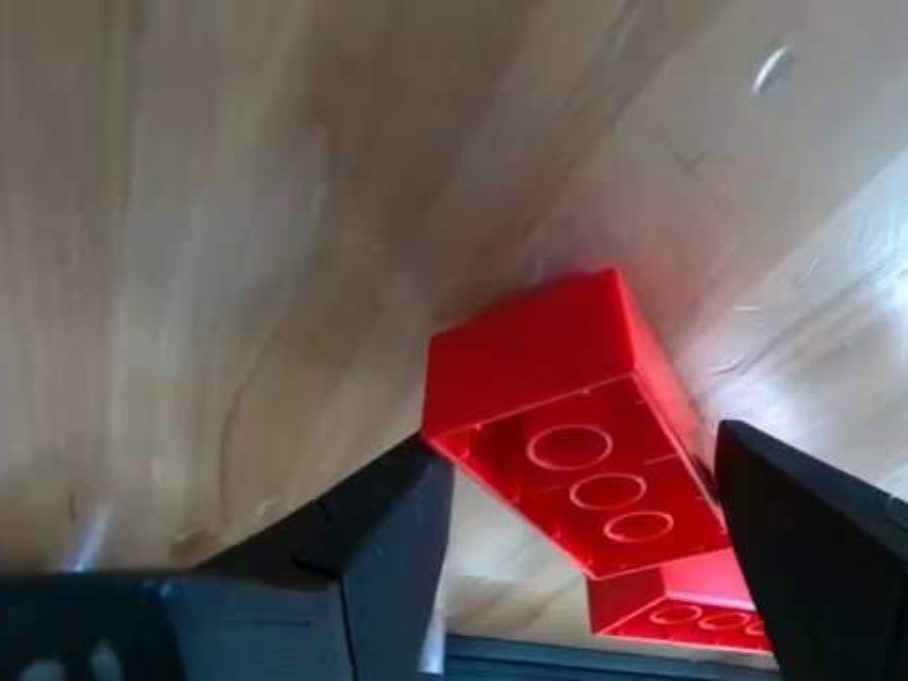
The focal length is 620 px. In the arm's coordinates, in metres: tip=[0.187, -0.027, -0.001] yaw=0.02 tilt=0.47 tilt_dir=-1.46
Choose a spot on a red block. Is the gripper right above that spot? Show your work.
Red block: pixel (568, 445)
Spot straight below the gripper: (593, 447)
Gap right in the picture ≈ -0.006 m
Gap up in the picture ≈ 0.011 m
Picture right, in the arm's axes = (cos(yaw), sin(yaw)) = (cos(0.02), sin(0.02)) = (1.000, 0.020)
Picture up, in the arm's axes = (-sin(yaw), cos(yaw)) = (-0.020, 1.000)
Move = gap right × picture right + gap up × picture up = -0.006 × (1.000, 0.020) + 0.011 × (-0.020, 1.000) = (-0.006, 0.011) m
New position = tip + move = (0.187, -0.027) + (-0.006, 0.011) = (0.181, -0.016) m
Length of the move = √((-0.006)² + 0.011²) = 0.013 m
Lined up (within 0.02 m)? 0.013 < 0.02, so yes
